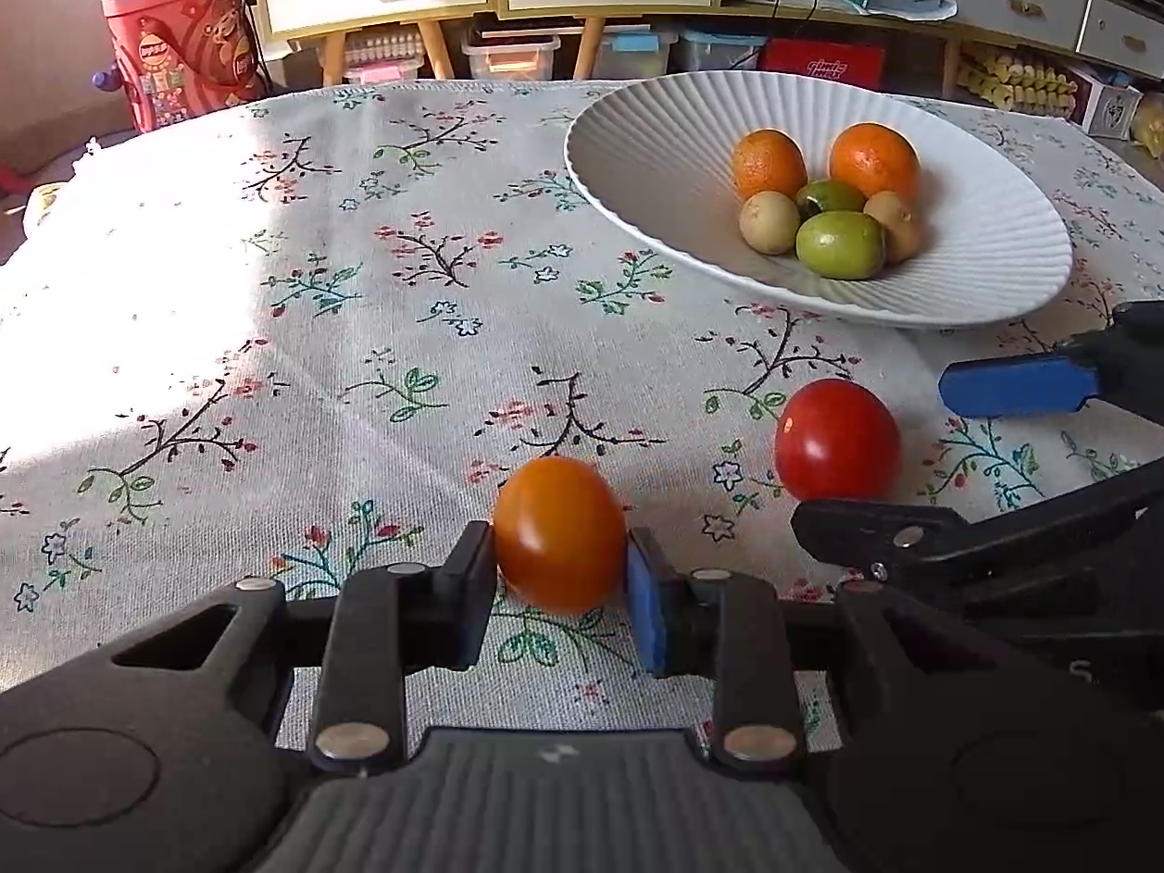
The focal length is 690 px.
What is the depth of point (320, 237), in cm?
28.3
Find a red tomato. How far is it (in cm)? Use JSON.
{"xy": [836, 440], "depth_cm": 17.1}
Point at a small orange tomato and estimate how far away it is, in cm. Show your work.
Location: (558, 534)
Endpoints: (560, 456), (560, 615)
Apparent span = 615 - 456 = 159 px
Actual span ≈ 3.5 cm
Depth = focal length × actual span / apparent span = 690 × 3.5 / 159 = 15.2 cm
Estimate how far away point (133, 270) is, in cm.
26.0
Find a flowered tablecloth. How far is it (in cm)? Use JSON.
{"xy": [228, 324], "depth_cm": 23.8}
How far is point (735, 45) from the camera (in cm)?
119.7
